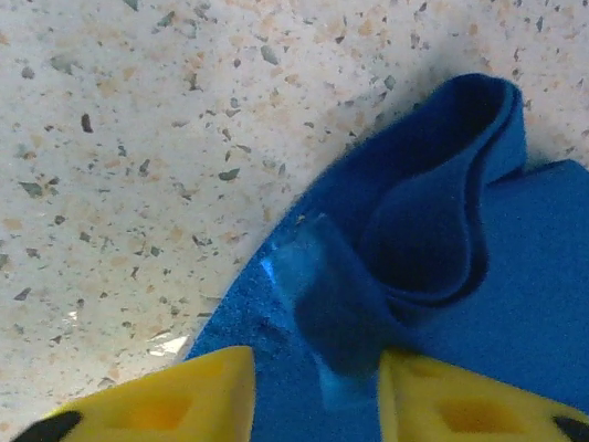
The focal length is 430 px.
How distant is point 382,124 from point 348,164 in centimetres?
1.3

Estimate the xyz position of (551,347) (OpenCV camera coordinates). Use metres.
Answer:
(0.082, 0.040, 0.134)

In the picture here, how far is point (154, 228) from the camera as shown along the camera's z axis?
9.1 centimetres

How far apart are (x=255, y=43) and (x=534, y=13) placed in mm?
71

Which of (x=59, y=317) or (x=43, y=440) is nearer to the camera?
(x=43, y=440)

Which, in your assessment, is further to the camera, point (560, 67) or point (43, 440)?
point (560, 67)

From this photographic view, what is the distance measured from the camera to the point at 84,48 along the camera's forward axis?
76 mm

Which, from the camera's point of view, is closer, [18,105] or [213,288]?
[18,105]

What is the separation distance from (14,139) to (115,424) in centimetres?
5.2

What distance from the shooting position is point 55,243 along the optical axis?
85 mm

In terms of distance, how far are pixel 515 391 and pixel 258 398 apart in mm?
61

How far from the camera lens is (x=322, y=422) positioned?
11.5 centimetres

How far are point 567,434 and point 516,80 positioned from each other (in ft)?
0.275

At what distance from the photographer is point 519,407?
65 millimetres

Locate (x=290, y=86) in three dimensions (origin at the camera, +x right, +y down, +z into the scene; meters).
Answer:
(-0.001, -0.028, 0.089)

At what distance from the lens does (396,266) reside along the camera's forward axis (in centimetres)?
9.4

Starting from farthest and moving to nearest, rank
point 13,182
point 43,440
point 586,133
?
point 586,133 > point 13,182 > point 43,440

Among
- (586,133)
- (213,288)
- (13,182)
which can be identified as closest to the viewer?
(13,182)

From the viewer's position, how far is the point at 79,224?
8.6cm

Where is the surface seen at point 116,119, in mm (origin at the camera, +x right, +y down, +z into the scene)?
(-33, -19, 81)

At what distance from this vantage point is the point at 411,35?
0.094 metres

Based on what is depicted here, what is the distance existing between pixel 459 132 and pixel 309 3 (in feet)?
0.144

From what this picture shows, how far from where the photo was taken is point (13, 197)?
0.263ft
